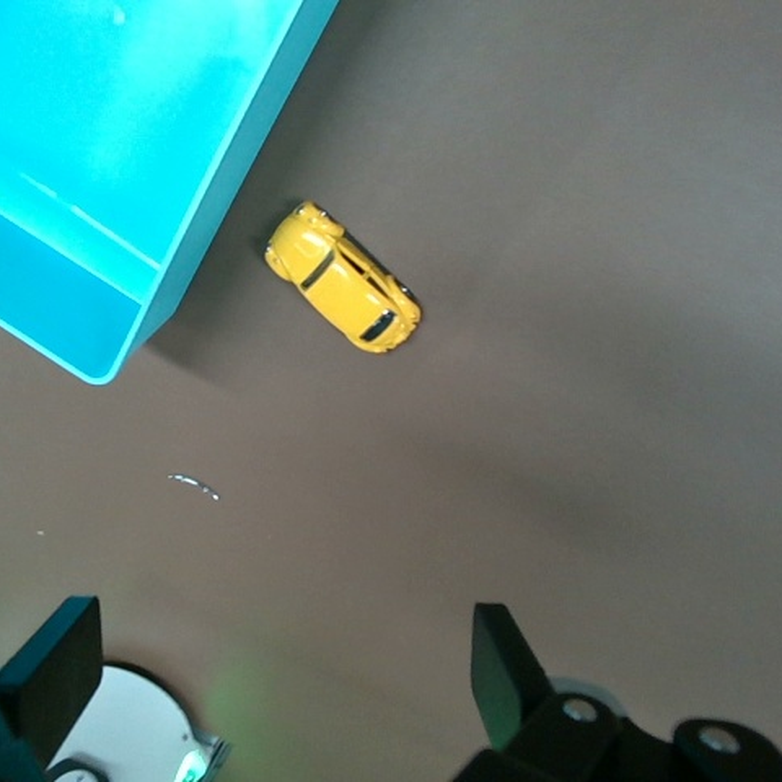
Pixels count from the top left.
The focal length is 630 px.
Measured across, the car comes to 45 mm.
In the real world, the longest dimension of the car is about 106 mm.
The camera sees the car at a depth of 383 mm.
